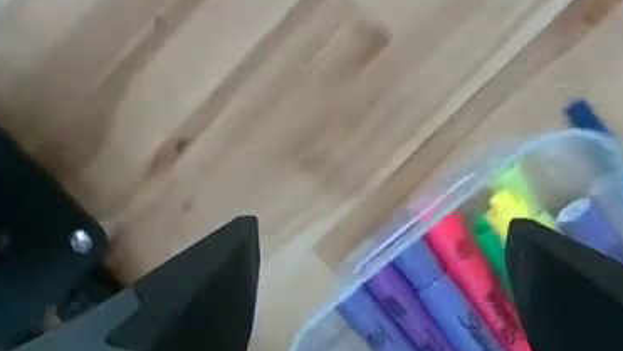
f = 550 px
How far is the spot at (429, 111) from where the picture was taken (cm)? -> Looks like 25.5 centimetres.
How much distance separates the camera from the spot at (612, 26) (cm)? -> About 23.8 centimetres.
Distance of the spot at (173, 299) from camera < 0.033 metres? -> No
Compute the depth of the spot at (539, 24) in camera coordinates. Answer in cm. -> Its depth is about 24.2 centimetres.
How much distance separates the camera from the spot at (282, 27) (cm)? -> 25.6 centimetres from the camera.
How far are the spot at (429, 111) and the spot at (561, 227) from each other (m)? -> Straight line: 0.081 metres.
